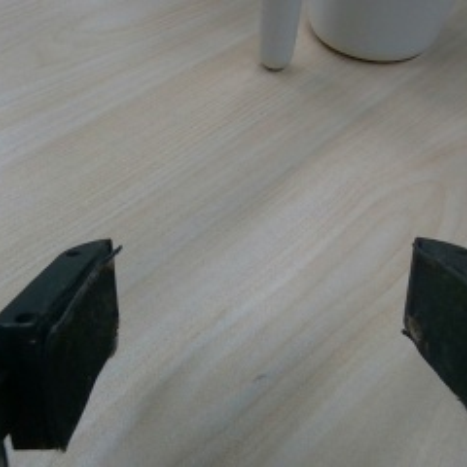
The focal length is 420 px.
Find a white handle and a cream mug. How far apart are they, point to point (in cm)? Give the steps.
White handle: at (283, 41), depth ≈ 20.2 cm
Cream mug: at (376, 30), depth ≈ 20.3 cm
Difference in the image plane ≈ 4.6 cm
Depth difference = 20.3 - 20.2 = 0.1 cm
Total distance = sqrt(difference in the image plane^2 + depth difference^2) = sqrt(4.6^2 + 0.1^2) = 4.6 cm
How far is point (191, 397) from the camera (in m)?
0.123
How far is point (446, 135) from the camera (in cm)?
18.9
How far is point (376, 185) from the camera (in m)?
0.171
